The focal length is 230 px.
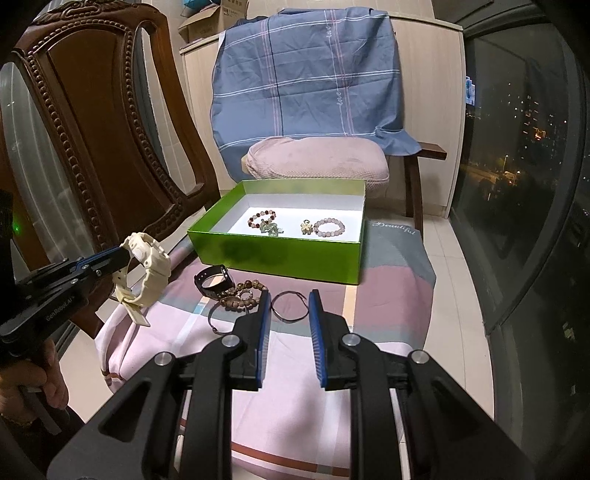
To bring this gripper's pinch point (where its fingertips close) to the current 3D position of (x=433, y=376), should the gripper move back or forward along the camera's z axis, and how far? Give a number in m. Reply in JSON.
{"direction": "back", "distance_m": 0.077}

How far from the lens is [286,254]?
306 mm

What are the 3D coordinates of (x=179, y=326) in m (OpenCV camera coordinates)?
(-0.160, 0.123, 0.279)

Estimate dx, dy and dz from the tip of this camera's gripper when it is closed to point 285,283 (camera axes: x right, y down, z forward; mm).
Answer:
(-10, 26, 197)

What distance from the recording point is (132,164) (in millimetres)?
294

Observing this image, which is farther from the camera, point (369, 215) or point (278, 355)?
point (369, 215)

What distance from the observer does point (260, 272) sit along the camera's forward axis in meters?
0.352

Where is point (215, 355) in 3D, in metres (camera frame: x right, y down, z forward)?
(-0.026, 0.039, 0.068)

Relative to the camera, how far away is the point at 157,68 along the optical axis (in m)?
0.302

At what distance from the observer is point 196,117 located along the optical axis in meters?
1.186

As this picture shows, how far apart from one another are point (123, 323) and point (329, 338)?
0.336 meters

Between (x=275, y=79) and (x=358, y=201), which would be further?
(x=275, y=79)

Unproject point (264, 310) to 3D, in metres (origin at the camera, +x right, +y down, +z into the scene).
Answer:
(-0.012, 0.032, 0.100)

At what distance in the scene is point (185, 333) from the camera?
268mm

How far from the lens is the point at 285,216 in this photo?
0.476m

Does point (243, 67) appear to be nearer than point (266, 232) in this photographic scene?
No

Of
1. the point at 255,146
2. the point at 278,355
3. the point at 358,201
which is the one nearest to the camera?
the point at 278,355

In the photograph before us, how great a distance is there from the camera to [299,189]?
0.467m

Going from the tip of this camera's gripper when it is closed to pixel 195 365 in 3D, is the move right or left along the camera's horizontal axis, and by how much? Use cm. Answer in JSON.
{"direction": "left", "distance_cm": 3.6}

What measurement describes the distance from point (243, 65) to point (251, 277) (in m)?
1.098

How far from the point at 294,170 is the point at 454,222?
1.052m

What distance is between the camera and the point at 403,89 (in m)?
0.791

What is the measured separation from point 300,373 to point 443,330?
677 millimetres

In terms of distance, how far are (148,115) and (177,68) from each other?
13.60 inches

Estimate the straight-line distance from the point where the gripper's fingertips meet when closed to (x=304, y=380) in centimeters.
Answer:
13.6

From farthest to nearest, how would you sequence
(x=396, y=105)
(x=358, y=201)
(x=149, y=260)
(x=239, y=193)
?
(x=396, y=105) → (x=239, y=193) → (x=358, y=201) → (x=149, y=260)

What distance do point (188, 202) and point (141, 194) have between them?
107 mm
